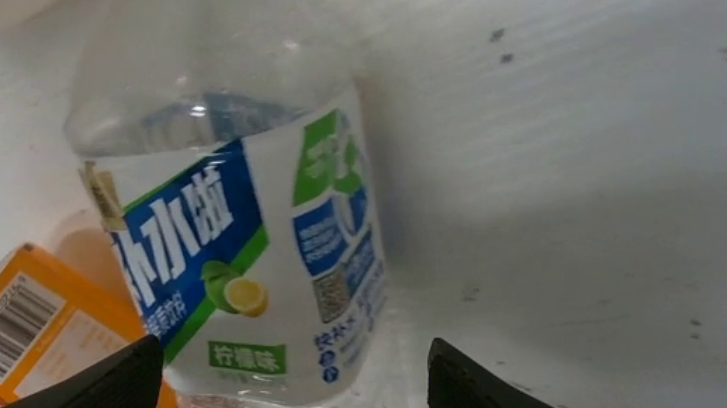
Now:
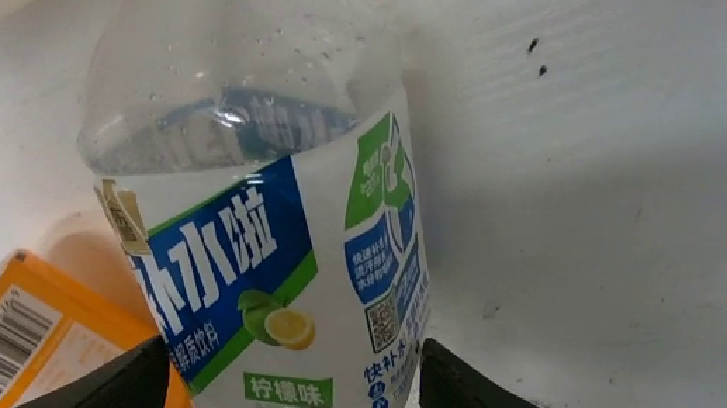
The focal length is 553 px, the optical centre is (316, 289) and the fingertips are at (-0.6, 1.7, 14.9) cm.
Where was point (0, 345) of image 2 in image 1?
[6, 327]
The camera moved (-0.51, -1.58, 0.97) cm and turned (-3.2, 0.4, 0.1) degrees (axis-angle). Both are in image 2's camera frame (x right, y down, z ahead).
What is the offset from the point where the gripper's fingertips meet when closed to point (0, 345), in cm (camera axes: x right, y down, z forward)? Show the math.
Match in image 1: (6, 327)
Lens distortion: small
Corrected for the turn = (6, 327) rotated by (3.2, -0.4, -0.1) degrees = (2, 297)
Disparity in y = 297 - 345 = -48 px
Pixels from centre = 297 - 289 = 8 px
Depth = (focal length · move down - pixels from centre · move ahead) / disparity = (553 · (-1.58) - 8 · 0.97) / (-48) = (-873.74 - 7.76) / (-48) = -881.5 / (-48) = 18.4 cm
Right of the camera = (x - centre x) · depth / focal length = (0 - 316) · 18.4 / 553 = -10.5 cm
Down from the camera = (y - centre y) · depth / focal length = (345 - 289) · 18.4 / 553 = 1.9 cm
From the fingertips = (right, down, depth) - fingertips = (-10.5, 1.9, 18.4) - (-0.6, 1.7, 14.9) = (-9.9, 0.2, 3.5) cm
Between the fingers? no
